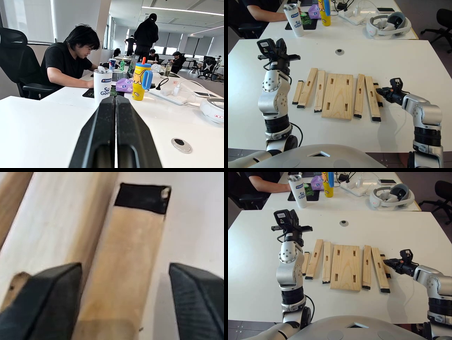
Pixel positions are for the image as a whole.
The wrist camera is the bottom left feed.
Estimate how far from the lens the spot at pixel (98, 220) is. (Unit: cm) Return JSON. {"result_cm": 11.8}
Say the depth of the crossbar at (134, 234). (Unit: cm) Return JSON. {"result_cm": 10.7}
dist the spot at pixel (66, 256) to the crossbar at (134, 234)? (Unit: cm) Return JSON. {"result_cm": 3.4}
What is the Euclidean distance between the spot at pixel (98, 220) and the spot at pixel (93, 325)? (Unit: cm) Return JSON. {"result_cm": 5.4}
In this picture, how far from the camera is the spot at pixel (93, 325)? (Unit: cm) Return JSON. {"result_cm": 9.2}
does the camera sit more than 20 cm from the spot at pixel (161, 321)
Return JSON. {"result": false}
